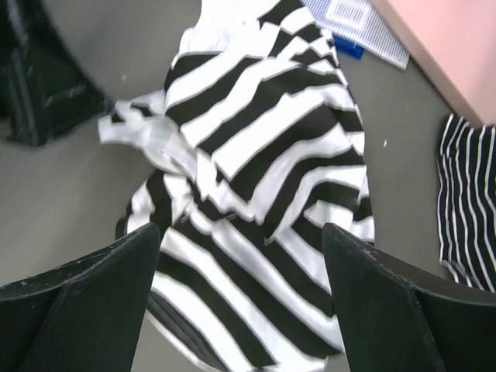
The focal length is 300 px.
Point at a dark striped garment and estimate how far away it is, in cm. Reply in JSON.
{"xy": [257, 155], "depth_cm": 18.5}
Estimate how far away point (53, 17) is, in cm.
31.8
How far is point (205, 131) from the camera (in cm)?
19.8
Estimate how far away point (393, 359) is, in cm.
7.8
